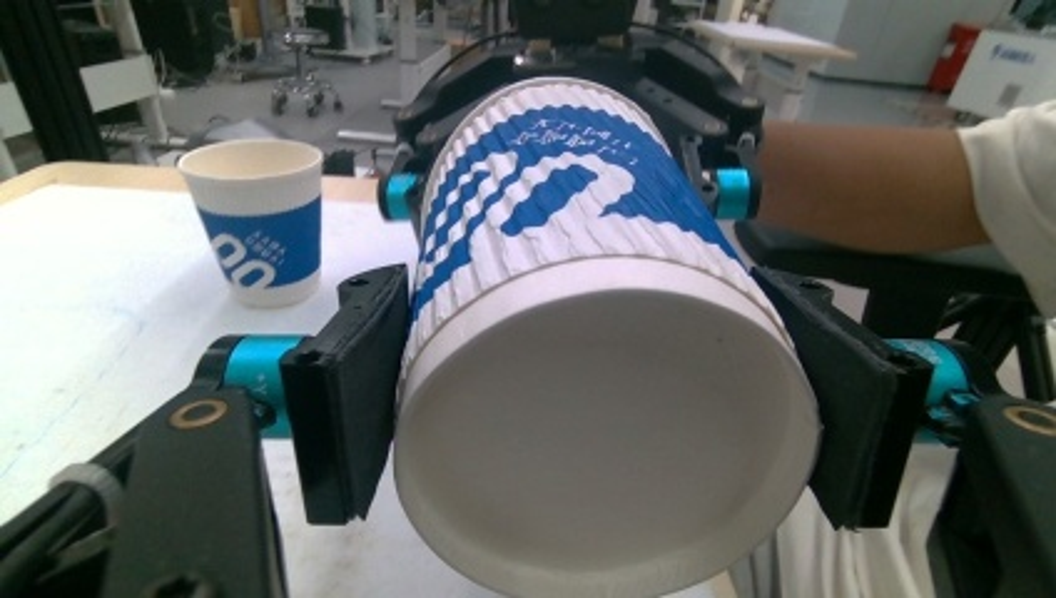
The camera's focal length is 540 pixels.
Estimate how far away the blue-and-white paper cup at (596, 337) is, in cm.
7.3
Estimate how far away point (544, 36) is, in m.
0.201
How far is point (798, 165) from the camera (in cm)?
34.0
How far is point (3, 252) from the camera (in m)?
0.384
